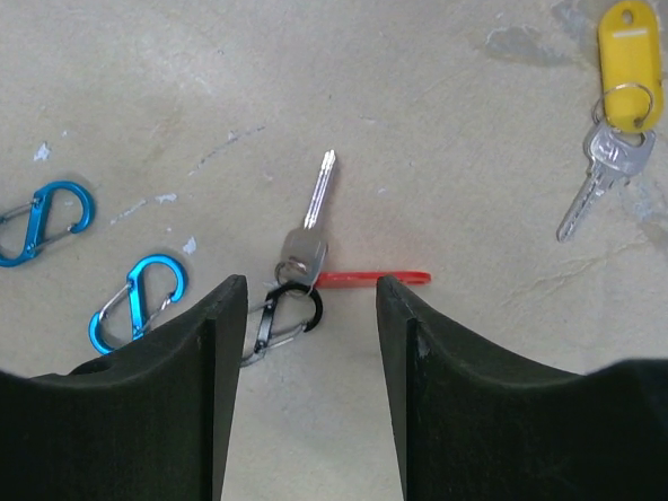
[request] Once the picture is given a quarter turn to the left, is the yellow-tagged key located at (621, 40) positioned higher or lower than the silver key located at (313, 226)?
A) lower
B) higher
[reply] B
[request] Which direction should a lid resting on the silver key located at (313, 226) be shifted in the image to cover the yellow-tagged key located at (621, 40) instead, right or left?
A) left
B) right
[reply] B
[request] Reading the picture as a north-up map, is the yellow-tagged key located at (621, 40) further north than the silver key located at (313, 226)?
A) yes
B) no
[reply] A
